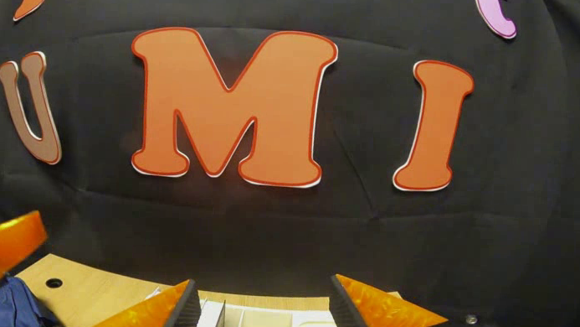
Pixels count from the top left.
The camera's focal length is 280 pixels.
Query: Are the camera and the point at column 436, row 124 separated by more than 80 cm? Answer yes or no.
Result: No.
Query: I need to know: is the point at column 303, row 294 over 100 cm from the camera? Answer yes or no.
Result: No.
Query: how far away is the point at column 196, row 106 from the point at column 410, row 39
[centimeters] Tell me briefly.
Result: Just about 40.9 cm.
